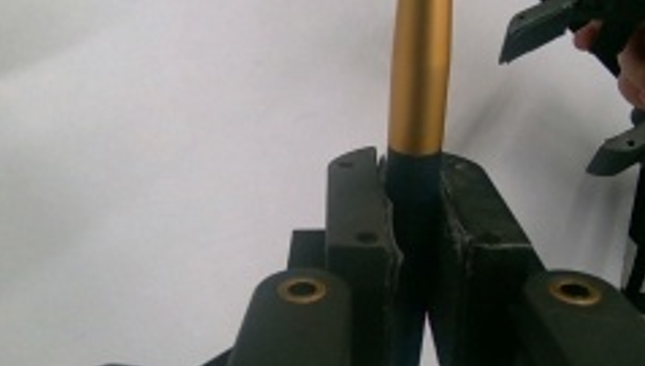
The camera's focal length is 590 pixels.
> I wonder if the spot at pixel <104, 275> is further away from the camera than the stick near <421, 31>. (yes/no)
yes
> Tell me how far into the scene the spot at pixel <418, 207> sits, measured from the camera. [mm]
approximately 91 mm
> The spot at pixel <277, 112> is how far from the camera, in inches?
approximately 10 in
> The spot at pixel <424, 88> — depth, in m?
approximately 0.09 m
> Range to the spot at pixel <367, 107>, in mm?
approximately 301 mm
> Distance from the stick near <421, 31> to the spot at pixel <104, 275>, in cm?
approximately 14 cm
